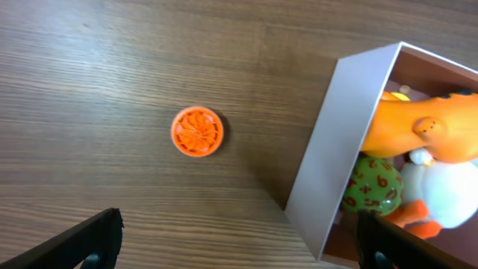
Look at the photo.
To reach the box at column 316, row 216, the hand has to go right.
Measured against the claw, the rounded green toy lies right.
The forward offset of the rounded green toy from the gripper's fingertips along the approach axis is 11.4 centimetres.
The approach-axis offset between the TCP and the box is 9.5 centimetres.
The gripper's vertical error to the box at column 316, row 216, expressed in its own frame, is 9.1 centimetres down.
